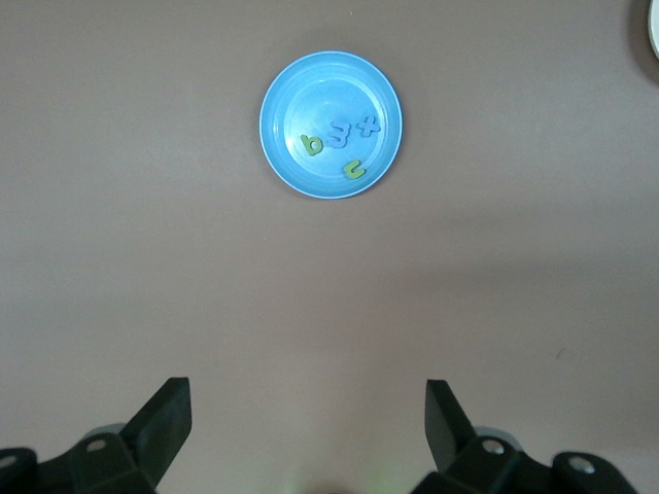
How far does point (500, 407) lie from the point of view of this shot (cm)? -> The camera is 64.9 cm from point (500, 407).
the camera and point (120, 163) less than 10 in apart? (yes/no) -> No.
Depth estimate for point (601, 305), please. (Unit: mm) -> About 612 mm.
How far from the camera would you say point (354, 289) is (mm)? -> 623 mm or so.
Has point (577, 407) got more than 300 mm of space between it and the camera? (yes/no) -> Yes.
